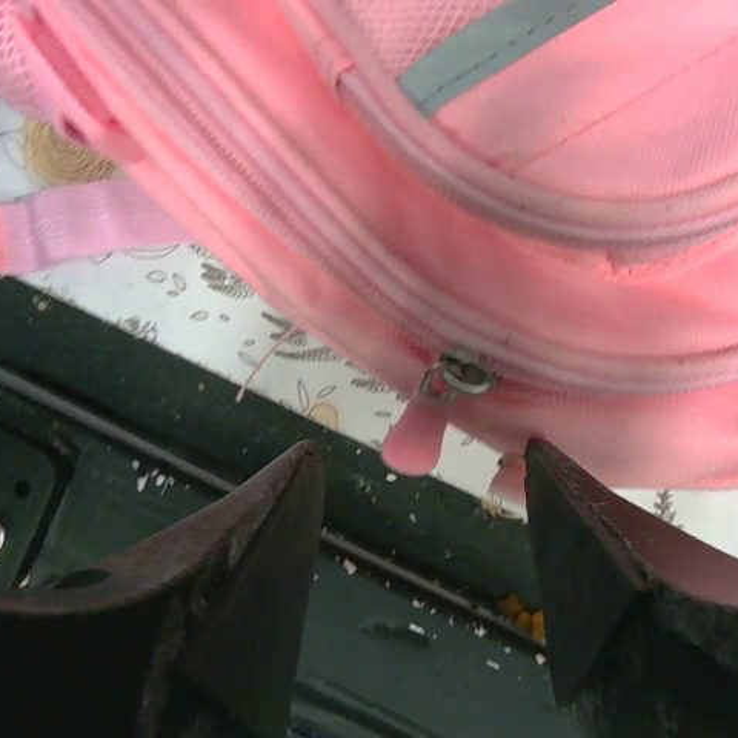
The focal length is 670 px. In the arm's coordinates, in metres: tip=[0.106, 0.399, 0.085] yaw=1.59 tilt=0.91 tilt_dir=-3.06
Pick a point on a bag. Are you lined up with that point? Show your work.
Bag: at (671, 229)
Spot straight below the gripper: (422, 458)
Offset right in the picture ~ 0.047 m
Offset up in the picture ~ 0.042 m
Picture right, in the arm's axes = (cos(yaw), sin(yaw)) = (cos(1.59), sin(1.59)) = (-0.019, 1.000)
Picture up, in the arm's axes = (-sin(yaw), cos(yaw)) = (-1.000, -0.019)
Move = offset right * picture right + offset up * picture up = 0.047 * (-0.019, 1.000) + 0.042 * (-1.000, -0.019) = (-0.043, 0.046) m
New position = tip + move = (0.106, 0.399) + (-0.043, 0.046) = (0.063, 0.445) m
Distance to move = sqrt((-0.043)**2 + 0.046**2) = 0.063 m
Lined up (within 0.02 m)? 0.063 >= 0.02, so no
